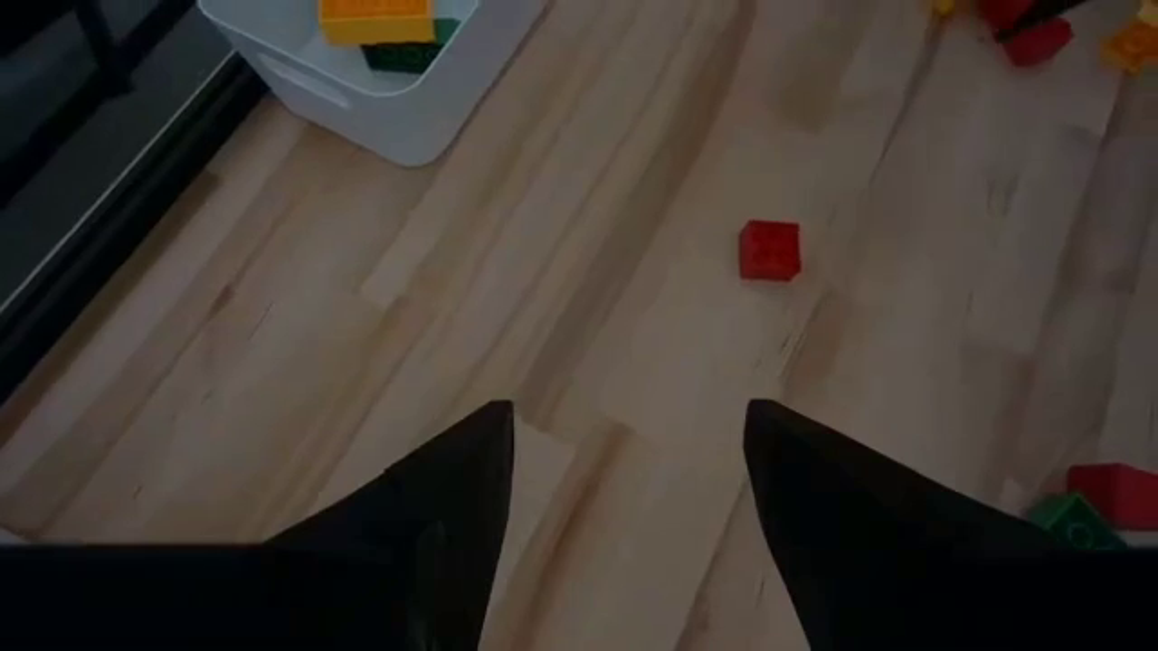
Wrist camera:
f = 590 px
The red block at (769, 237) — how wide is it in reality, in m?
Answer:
0.03
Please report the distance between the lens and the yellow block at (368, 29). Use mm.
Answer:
349
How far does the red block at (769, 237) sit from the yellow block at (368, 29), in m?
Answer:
0.27
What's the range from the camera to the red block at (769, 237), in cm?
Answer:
36
